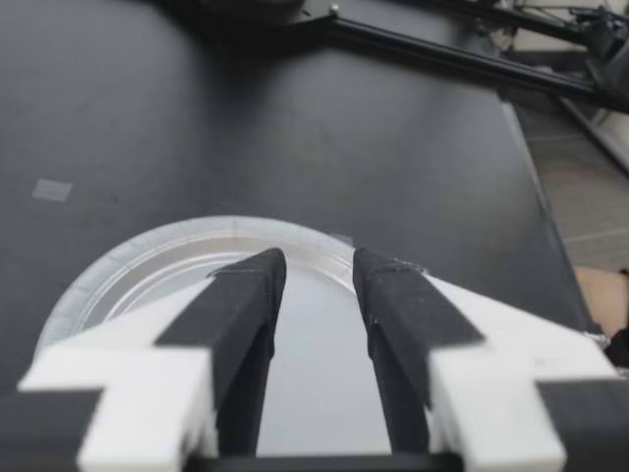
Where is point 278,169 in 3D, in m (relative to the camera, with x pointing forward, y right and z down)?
(0.526, -0.047, -0.053)

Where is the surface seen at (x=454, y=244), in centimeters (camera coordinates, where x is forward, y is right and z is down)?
(52.3, 10.0, 1.0)

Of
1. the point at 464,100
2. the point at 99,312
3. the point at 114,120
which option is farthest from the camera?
the point at 464,100

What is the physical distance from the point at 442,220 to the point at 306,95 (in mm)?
187

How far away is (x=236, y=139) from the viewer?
0.538m

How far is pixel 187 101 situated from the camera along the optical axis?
555 millimetres

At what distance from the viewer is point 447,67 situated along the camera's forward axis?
0.734 metres

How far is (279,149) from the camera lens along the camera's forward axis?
544mm

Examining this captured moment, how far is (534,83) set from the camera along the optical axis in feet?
2.516

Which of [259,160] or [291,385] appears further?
[259,160]

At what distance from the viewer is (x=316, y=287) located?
1.462 ft

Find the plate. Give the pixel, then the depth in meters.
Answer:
(147, 261), 0.416 meters

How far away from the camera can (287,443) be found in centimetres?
36.0

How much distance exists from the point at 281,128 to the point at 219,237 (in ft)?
0.516

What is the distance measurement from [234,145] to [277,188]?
0.193ft

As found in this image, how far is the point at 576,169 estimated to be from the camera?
78.85 inches

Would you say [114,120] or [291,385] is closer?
[291,385]

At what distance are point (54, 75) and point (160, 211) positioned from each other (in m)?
0.178
